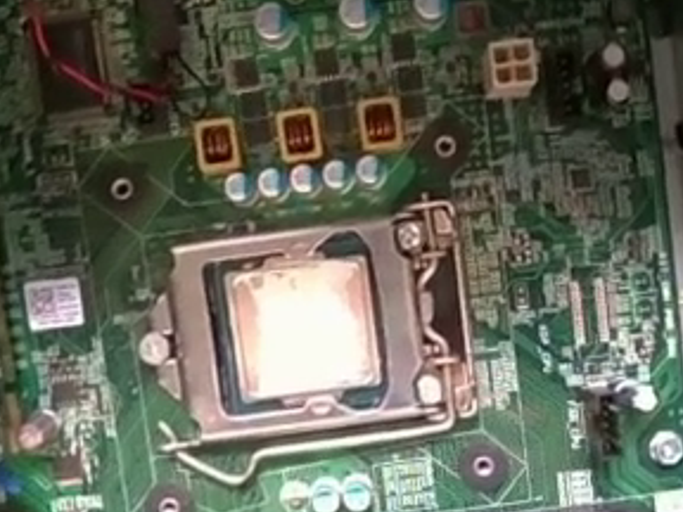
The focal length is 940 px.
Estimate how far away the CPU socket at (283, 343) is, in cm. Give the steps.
Physical size ≈ 7.5 cm
Edge pixels: (150, 367), (465, 311)
Size in pixels = √((465 - 150)² + (367 - 311)²) = 320 px
Depth = focal length · physical size / size in pixels = 940 · 7.5 / 320 = 22.0 cm
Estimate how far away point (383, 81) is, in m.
0.215
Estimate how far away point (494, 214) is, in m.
0.218
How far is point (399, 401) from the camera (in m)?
0.217
